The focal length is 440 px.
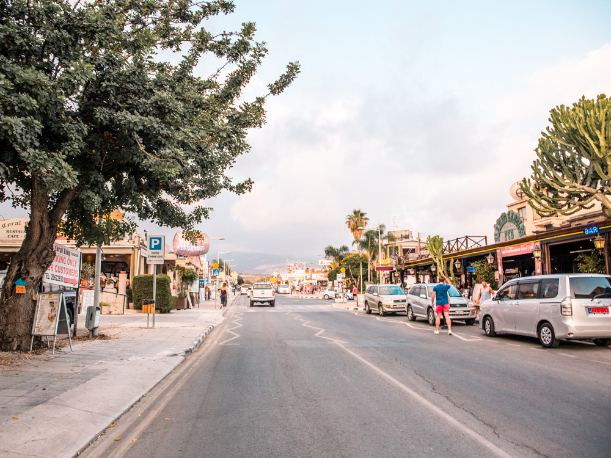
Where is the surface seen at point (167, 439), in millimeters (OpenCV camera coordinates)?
(-1484, 2270, 4735)

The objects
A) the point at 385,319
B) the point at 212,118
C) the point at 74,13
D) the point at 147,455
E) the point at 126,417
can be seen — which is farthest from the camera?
the point at 385,319

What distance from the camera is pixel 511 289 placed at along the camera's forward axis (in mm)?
13062

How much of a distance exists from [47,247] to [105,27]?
16.6 feet

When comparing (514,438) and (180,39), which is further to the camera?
(180,39)

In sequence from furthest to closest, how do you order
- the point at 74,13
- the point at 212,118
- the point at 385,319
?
1. the point at 385,319
2. the point at 212,118
3. the point at 74,13

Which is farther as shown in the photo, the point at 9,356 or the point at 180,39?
the point at 180,39

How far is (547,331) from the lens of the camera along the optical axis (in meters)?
11.3

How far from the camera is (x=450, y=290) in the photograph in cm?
1907

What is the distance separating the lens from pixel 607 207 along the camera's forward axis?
15894 millimetres

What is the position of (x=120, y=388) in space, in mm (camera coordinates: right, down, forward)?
(-2923, 2515, 6931)

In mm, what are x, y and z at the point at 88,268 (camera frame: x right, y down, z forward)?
(-14537, 2679, 29271)

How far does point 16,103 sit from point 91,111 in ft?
7.78

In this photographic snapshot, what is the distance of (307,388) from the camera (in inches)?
277

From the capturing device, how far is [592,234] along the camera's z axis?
17450 millimetres

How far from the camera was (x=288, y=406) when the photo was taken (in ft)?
19.7

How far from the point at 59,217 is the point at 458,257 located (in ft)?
79.5

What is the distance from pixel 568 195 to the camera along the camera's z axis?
17324mm

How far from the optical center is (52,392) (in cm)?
630

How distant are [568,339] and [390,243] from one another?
5294 cm

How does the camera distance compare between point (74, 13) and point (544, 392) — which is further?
point (74, 13)

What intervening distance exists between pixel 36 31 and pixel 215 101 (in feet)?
12.8

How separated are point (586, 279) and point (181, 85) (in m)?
10.6
